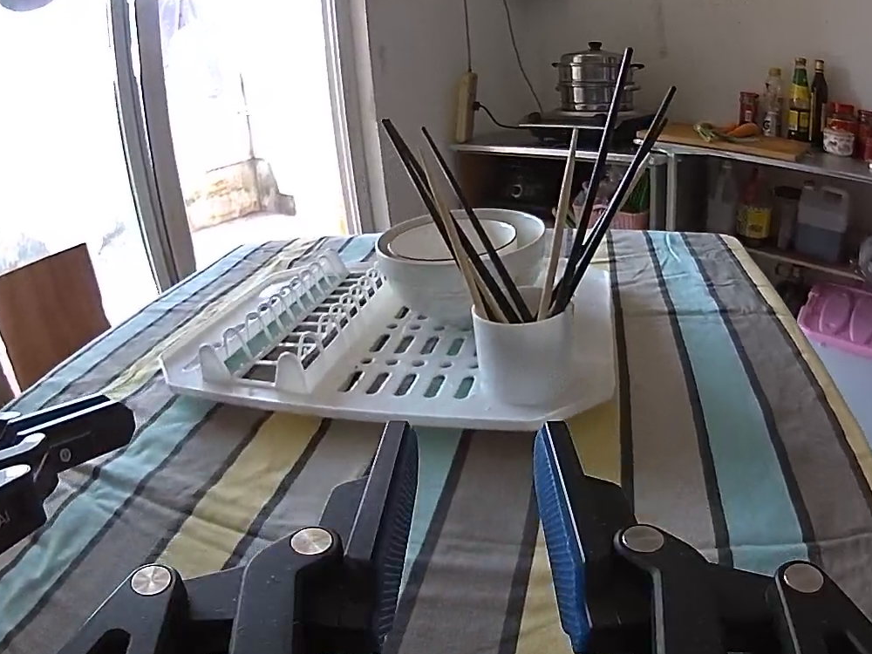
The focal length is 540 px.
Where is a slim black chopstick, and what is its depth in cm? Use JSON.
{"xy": [579, 267], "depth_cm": 33.6}
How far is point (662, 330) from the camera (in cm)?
45.5
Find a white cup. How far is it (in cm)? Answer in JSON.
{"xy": [526, 362], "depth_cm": 34.4}
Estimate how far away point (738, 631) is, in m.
0.062
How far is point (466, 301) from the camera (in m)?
0.442
